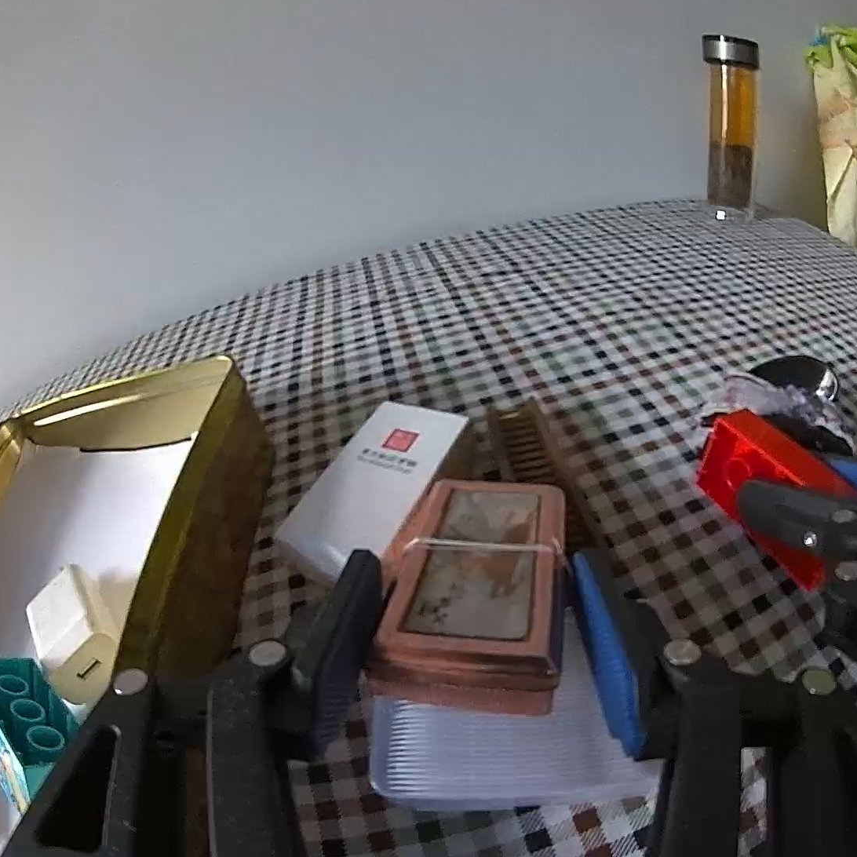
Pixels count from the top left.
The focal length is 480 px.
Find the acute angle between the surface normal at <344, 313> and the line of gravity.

0°

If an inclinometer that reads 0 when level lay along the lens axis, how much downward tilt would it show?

40°

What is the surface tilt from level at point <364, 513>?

3°

